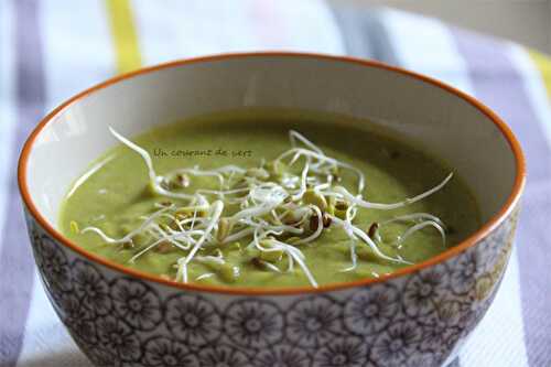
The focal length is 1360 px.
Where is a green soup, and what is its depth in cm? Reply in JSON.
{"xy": [268, 201], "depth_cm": 40.5}
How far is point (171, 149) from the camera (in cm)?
46.0
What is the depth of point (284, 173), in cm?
43.4
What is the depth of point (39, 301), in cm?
44.0
